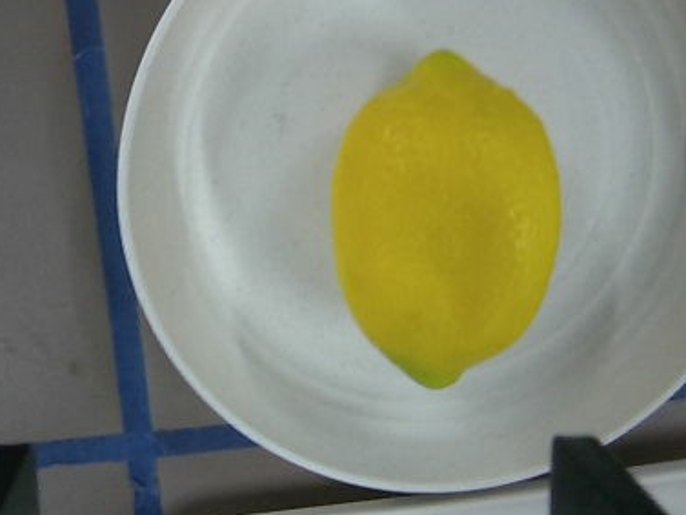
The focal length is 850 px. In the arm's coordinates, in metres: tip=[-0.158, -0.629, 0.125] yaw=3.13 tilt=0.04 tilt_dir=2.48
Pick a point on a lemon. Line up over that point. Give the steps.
Lemon: pixel (446, 190)
Spot straight below the gripper: (252, 284)
Gap right in the picture ~ 0.047 m
Gap up in the picture ~ 0.041 m
Picture right, in the arm's axes = (cos(yaw), sin(yaw)) = (cos(3.13), sin(3.13)) = (-1.000, 0.012)
Picture up, in the arm's axes = (-sin(yaw), cos(yaw)) = (-0.012, -1.000)
Move = gap right * picture right + gap up * picture up = 0.047 * (-1.000, 0.012) + 0.041 * (-0.012, -1.000) = (-0.047, -0.040) m
New position = tip + move = (-0.158, -0.629) + (-0.047, -0.040) = (-0.205, -0.669) m
Length of the move = sqrt((-0.047)**2 + (-0.040)**2) = 0.062 m
Already lined up (within 0.02 m)? 0.062 >= 0.02, so no
